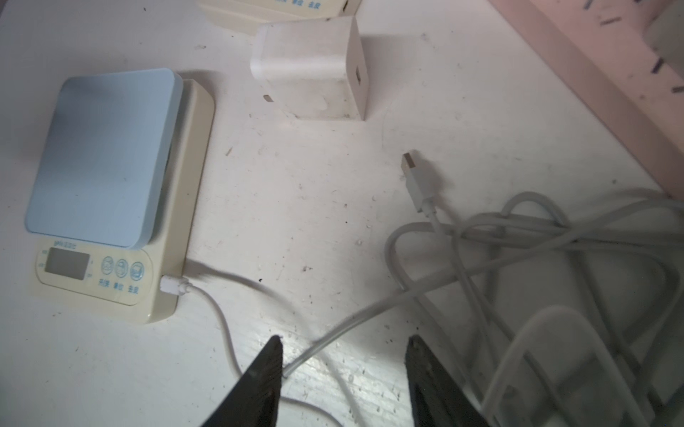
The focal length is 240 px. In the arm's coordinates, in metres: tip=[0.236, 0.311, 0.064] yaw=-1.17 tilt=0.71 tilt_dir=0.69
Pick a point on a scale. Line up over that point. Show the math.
Scale: pixel (110, 212)
Where the gripper would land: (365, 319)
Offset right in the image: about -0.172 m
Offset up in the image: about 0.062 m
Image right, in the arm's axes = (cos(yaw), sin(yaw)) = (cos(-1.17), sin(-1.17)) = (0.390, -0.921)
Image up, in the arm's axes = (-sin(yaw), cos(yaw)) = (0.921, 0.390)
Move = offset right * image right + offset up * image up = -0.172 * (0.390, -0.921) + 0.062 * (0.921, 0.390) = (-0.010, 0.183) m
Target = tip + move = (0.236, 0.311) + (-0.010, 0.183) = (0.226, 0.494) m
Distance to move = sqrt((-0.010)^2 + 0.183^2) = 0.183 m
Lined up before the move (within 0.02 m)? 0.183 >= 0.02, so no
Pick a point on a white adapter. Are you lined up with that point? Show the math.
White adapter: pixel (307, 64)
Where the gripper would land: (365, 319)
Offset right in the image: about -0.021 m
Offset up in the image: about 0.125 m
Image right, in the arm's axes = (cos(yaw), sin(yaw)) = (cos(-1.17), sin(-1.17)) = (0.390, -0.921)
Image up, in the arm's axes = (-sin(yaw), cos(yaw)) = (0.921, 0.390)
Move = offset right * image right + offset up * image up = -0.021 * (0.390, -0.921) + 0.125 * (0.921, 0.390) = (0.107, 0.068) m
Target = tip + move = (0.236, 0.311) + (0.107, 0.068) = (0.343, 0.379) m
Distance to move = sqrt(0.107^2 + 0.068^2) = 0.127 m
Lined up (within 0.02 m)? 0.127 >= 0.02, so no
